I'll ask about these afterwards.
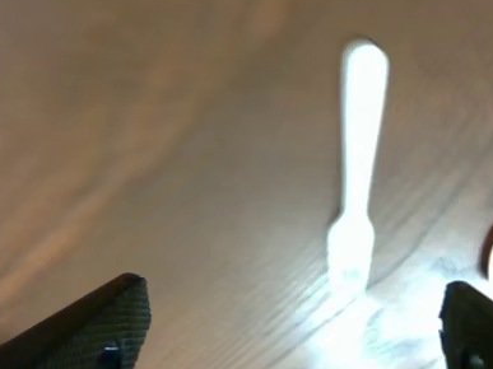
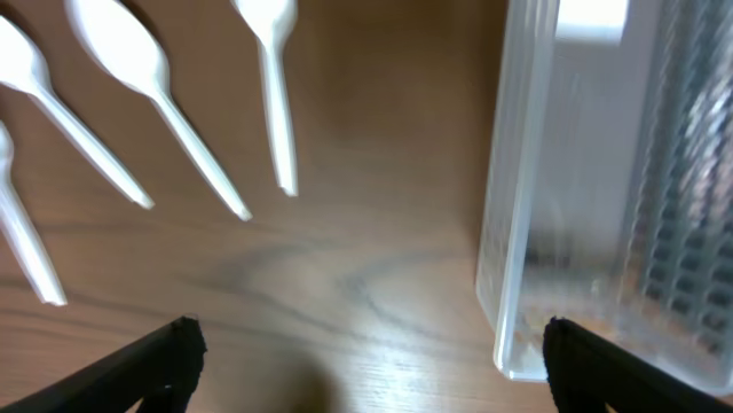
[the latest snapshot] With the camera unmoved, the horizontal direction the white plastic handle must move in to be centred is right.
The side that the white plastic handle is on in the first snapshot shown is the right.
